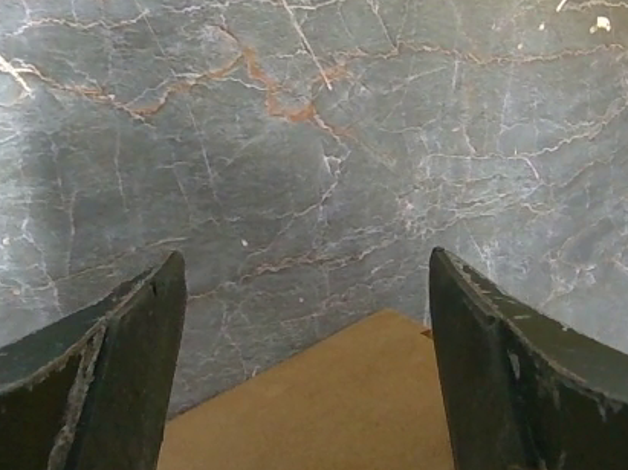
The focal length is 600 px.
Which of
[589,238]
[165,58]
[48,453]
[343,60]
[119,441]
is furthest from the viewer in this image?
[589,238]

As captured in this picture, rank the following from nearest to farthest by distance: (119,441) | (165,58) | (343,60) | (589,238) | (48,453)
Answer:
(48,453)
(119,441)
(165,58)
(343,60)
(589,238)

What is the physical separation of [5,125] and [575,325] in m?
0.232

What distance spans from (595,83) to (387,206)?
10.5cm

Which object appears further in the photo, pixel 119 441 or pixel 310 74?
pixel 310 74

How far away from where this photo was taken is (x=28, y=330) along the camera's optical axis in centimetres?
17.3

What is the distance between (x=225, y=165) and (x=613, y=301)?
188 mm

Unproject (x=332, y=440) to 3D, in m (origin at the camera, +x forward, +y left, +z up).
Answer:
(0.150, -0.004, -0.050)

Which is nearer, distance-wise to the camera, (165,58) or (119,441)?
(119,441)

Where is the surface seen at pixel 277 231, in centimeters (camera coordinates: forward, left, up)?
(19.6, 1.2, 0.1)

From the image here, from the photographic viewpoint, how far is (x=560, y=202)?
243mm

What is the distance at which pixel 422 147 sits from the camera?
0.211 m

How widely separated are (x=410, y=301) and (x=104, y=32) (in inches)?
5.43

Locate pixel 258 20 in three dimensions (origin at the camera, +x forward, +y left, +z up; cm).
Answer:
(17.9, 1.7, 6.6)

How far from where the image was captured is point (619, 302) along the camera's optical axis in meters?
0.270

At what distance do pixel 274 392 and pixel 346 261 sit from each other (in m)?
0.052

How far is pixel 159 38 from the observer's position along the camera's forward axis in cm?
16.9

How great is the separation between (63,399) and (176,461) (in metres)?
0.097

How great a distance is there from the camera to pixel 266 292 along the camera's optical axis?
200 millimetres

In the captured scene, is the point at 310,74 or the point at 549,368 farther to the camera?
the point at 310,74

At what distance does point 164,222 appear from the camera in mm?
181

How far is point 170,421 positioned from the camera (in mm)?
193

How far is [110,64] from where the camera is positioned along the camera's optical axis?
0.542ft
